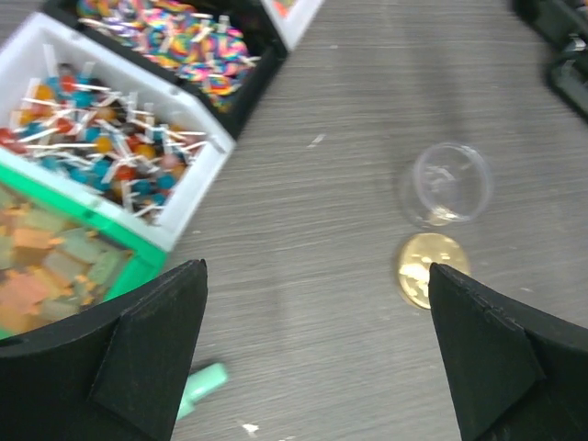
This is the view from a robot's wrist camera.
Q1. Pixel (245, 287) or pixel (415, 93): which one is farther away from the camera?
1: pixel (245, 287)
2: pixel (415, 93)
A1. 2

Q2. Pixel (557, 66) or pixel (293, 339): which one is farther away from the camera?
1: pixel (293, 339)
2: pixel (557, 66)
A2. 2

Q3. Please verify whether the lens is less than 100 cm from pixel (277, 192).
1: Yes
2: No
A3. 1

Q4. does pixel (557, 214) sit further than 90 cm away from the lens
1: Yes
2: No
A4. 2

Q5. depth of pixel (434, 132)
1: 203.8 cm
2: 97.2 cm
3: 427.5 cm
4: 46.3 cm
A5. 4

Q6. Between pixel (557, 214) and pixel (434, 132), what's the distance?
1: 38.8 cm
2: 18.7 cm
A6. 2

